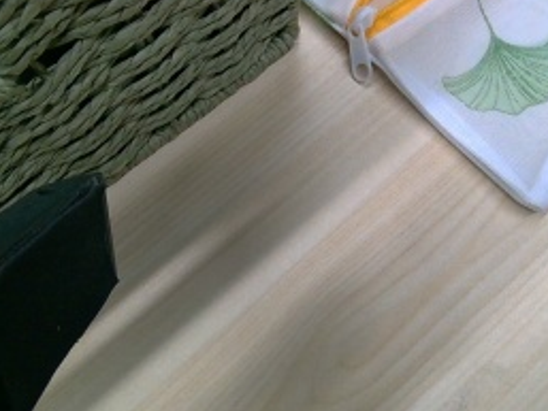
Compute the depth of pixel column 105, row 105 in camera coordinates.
13.3 cm.
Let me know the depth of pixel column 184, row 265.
16.3 cm.
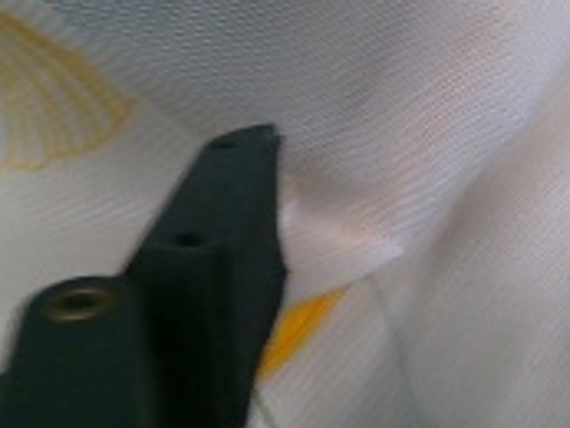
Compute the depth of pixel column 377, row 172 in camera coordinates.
9.8 cm.
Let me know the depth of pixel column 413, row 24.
9.4 cm.
